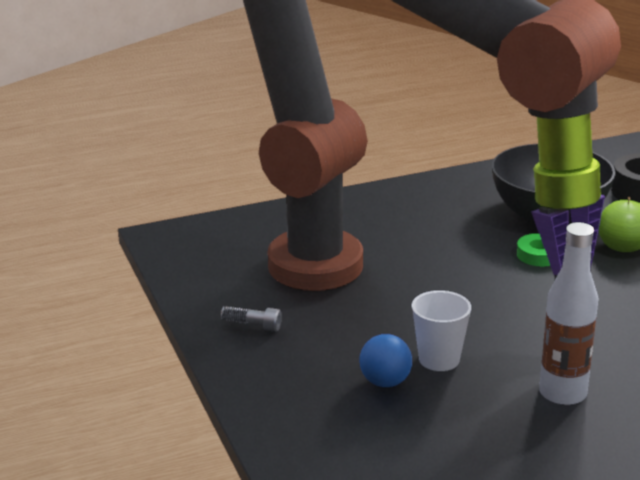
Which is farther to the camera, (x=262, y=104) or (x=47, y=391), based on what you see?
(x=262, y=104)

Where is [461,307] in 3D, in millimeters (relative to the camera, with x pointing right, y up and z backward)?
(185, -88, -1530)

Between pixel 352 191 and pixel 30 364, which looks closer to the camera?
pixel 352 191

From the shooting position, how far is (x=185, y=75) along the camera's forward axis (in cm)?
498.2

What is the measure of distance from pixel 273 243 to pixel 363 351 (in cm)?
33.8

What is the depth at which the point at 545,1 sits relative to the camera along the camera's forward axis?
4994 mm

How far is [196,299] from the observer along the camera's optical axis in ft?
5.545

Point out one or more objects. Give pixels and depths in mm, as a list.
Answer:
- ball [385, 360]: 1456 mm
- cup [437, 334]: 1489 mm

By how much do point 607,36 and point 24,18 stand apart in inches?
152.68

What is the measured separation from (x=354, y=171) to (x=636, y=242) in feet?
7.875

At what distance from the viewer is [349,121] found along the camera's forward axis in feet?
5.443

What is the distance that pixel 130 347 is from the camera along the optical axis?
3.161 meters

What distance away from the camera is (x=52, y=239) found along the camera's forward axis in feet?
12.160

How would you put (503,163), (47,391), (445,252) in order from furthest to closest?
(47,391) → (503,163) → (445,252)

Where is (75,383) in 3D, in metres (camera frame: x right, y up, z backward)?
(-0.629, -0.369, -3.018)

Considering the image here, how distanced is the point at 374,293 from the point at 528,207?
304mm

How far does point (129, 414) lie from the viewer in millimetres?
2900

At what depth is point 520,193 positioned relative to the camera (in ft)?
5.957
